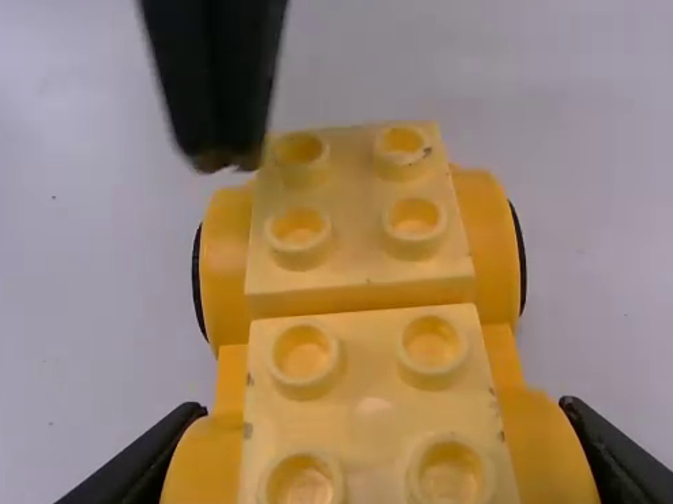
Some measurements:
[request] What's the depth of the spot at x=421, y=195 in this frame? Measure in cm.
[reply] 8.0 centimeters
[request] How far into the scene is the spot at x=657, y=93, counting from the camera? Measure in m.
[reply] 0.154 meters
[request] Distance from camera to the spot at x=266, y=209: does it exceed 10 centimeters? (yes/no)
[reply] no
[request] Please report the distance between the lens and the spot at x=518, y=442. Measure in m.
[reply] 0.069 meters
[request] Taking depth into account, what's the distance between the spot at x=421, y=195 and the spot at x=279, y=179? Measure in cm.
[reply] 2.2 centimeters
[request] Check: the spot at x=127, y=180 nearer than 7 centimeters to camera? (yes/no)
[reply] no
